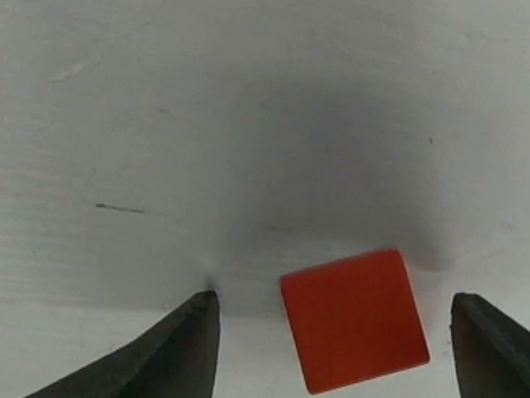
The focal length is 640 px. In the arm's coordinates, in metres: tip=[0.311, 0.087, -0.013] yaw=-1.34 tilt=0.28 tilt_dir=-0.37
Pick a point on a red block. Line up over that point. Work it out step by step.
Red block: pixel (353, 311)
Going straight down, the gripper lands at: (343, 292)
Gap right in the image ≈ 0.001 m
Gap up in the image ≈ 0.000 m
Image right, in the arm's axes = (cos(yaw), sin(yaw)) = (cos(-1.34), sin(-1.34)) = (0.229, -0.973)
Image up, in the arm's axes = (-sin(yaw), cos(yaw)) = (0.973, 0.229)
Move = gap right × image right + gap up × image up = 0.001 × (0.229, -0.973) + 0.000 × (0.973, 0.229) = (0.000, -0.001) m
Goal = tip + move = (0.311, 0.087) + (0.000, -0.001) = (0.311, 0.086) m
Distance to move = √(0.000² + (-0.001)²) = 0.001 m
Lined up before moving (within 0.02 m)? 0.001 < 0.02, so yes
